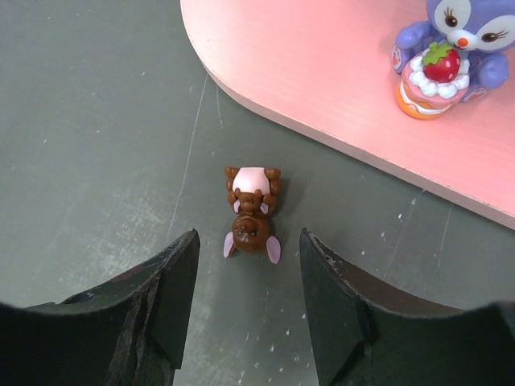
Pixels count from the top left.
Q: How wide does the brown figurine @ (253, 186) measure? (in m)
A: 0.026 meters
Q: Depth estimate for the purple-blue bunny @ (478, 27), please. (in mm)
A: 110 millimeters
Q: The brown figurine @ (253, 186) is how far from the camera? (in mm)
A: 156 millimeters
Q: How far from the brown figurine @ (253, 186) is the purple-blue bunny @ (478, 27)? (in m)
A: 0.108 meters
